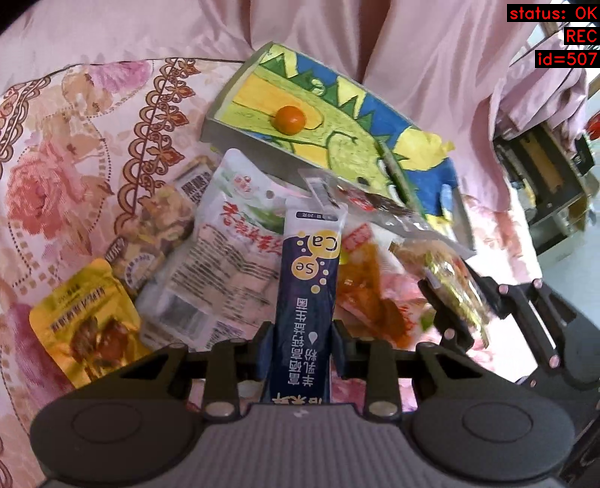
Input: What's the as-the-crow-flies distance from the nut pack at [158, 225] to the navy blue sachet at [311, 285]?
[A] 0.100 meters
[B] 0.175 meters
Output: A
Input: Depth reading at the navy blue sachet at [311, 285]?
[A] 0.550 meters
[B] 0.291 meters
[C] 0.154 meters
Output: C
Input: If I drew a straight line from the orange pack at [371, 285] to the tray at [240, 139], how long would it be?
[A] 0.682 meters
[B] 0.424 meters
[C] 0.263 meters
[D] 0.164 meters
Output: D
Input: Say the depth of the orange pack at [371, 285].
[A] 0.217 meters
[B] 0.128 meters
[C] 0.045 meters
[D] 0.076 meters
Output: A
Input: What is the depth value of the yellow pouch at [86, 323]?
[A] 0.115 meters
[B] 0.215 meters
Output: A
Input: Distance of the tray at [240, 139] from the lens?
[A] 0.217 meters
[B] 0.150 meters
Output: A
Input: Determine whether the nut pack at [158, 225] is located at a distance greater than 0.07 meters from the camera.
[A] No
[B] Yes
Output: B
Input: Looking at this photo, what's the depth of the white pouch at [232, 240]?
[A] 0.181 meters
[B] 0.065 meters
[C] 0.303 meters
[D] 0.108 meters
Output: A
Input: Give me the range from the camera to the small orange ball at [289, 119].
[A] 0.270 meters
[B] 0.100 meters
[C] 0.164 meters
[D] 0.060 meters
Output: A
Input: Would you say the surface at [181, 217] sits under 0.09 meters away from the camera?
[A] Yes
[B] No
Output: B
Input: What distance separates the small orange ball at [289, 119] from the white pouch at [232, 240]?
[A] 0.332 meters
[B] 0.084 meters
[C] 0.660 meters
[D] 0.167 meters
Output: D
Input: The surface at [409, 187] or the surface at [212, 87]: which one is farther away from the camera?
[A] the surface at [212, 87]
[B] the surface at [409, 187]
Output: B
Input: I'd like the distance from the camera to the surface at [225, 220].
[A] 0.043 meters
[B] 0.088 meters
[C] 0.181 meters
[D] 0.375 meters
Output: C
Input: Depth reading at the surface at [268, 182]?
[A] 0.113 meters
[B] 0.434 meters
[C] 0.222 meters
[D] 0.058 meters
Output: C
